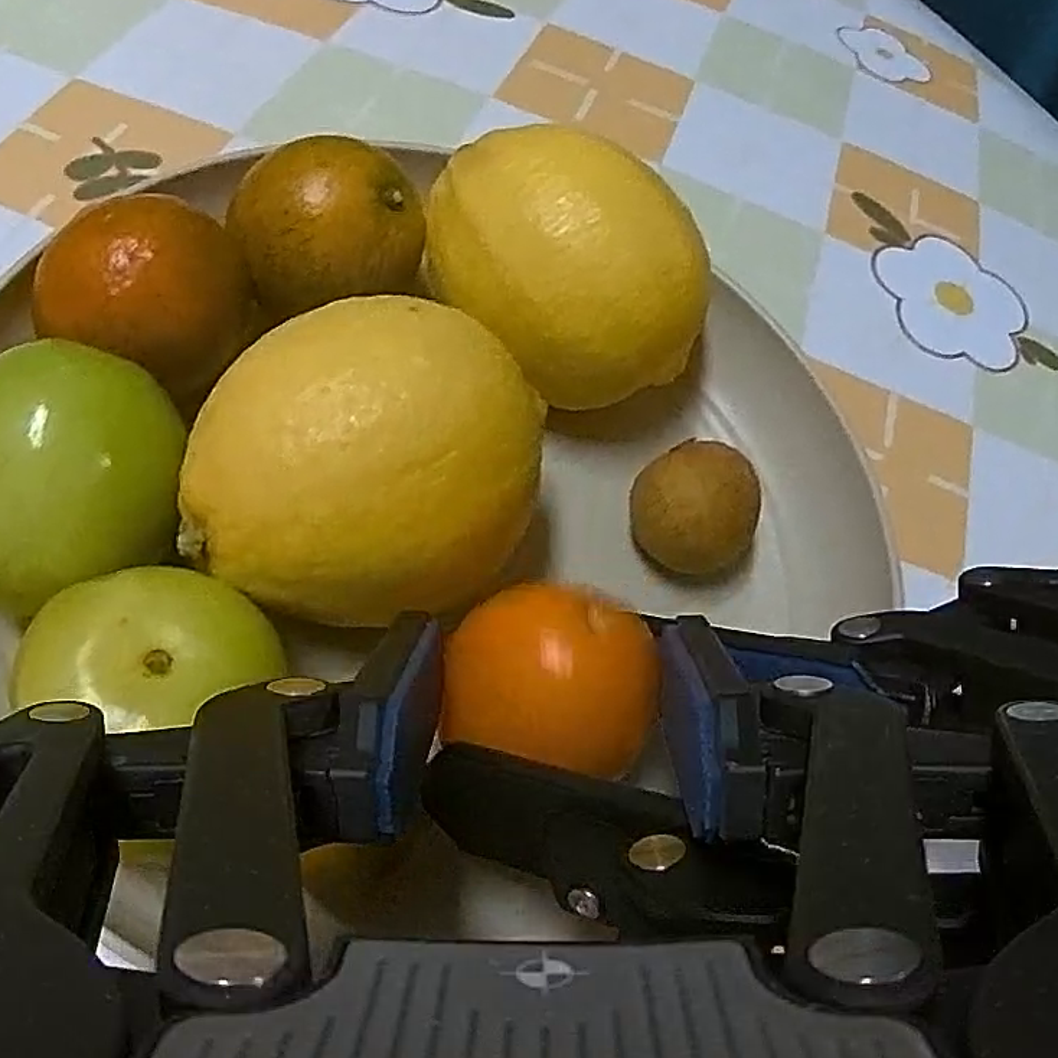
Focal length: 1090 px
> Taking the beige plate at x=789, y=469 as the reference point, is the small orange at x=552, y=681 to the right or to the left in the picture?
left
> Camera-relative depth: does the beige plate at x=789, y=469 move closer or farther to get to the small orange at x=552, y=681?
closer
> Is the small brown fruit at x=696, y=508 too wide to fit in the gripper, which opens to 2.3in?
no
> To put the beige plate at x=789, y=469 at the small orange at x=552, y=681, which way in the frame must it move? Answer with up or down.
down
